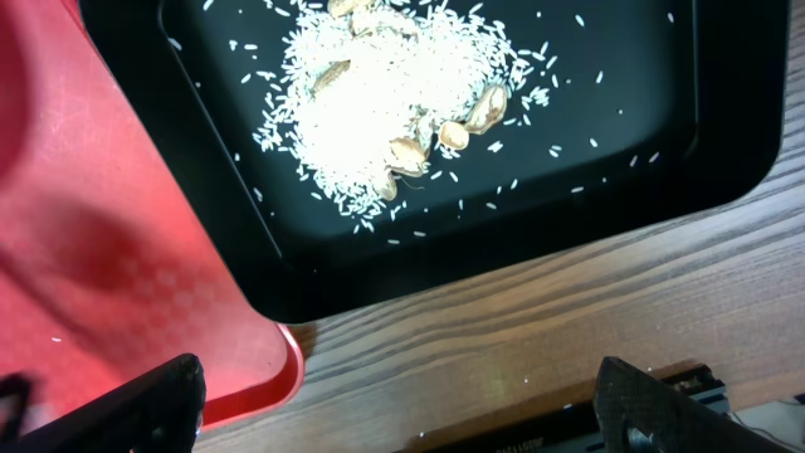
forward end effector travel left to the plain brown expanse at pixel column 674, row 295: 0.151 metres
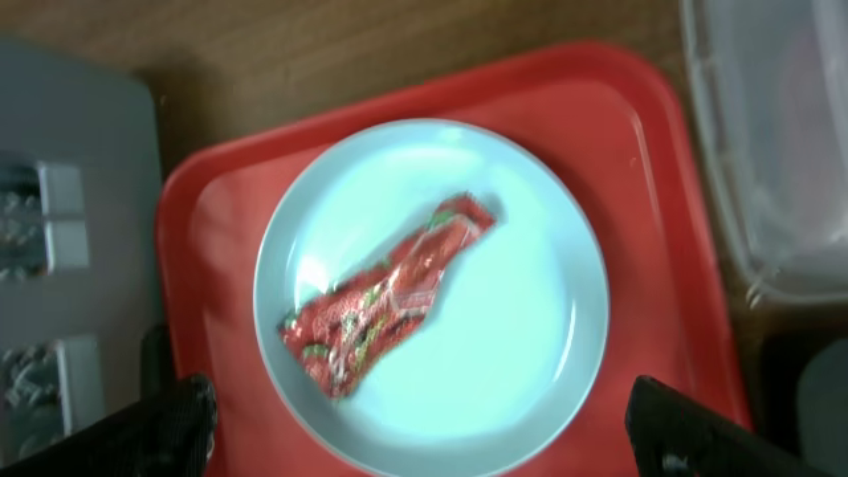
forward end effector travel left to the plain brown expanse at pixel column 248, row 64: 0.219 metres
